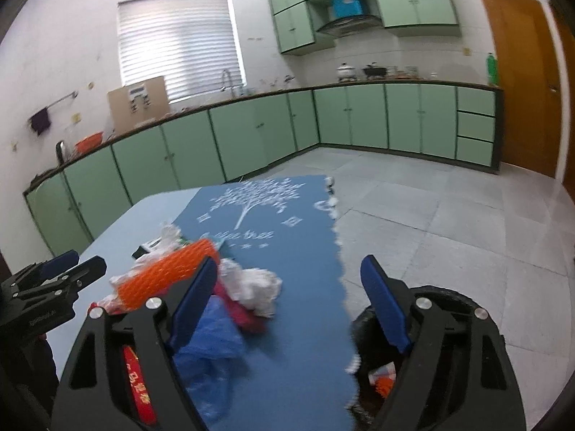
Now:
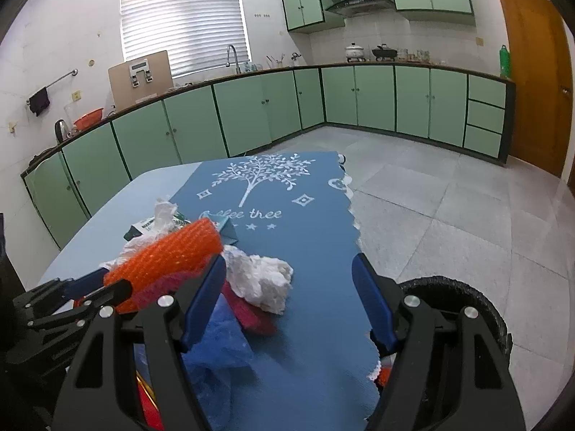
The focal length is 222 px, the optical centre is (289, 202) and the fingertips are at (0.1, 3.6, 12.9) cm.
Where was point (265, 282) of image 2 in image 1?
[256, 286]
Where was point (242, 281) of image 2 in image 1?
[237, 287]
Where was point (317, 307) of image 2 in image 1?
[303, 311]
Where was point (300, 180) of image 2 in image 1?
[290, 203]
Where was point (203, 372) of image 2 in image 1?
[205, 364]
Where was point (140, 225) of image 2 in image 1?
[147, 245]
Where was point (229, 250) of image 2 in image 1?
[226, 262]
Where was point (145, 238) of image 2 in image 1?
[153, 255]
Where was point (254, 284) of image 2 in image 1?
[246, 289]
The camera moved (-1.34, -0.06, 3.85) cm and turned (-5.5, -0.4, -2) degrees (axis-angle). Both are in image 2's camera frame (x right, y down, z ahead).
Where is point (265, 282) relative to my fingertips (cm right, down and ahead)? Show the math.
In image 1: (256, 286)
Lens distortion: too large to triangulate
Depth by eye ≈ 13.7 cm
Right of the camera ≈ -1.6 cm
Down from the camera ≈ 5.2 cm
Offset = (right, down, depth) − fingertips = (-1.6, 5.2, 13.7) − (0.1, 3.6, 12.9) = (-1.7, 1.6, 0.8) cm
Between the fingers? maybe
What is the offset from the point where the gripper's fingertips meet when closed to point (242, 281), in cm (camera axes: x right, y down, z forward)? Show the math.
In image 1: (237, 287)
Lens distortion: too large to triangulate
Depth by eye ≈ 14.1 cm
Right of the camera ≈ -3.2 cm
Down from the camera ≈ 5.3 cm
Offset = (right, down, depth) − fingertips = (-3.2, 5.3, 14.1) − (0.1, 3.6, 12.9) = (-3.3, 1.7, 1.2) cm
Between the fingers? no
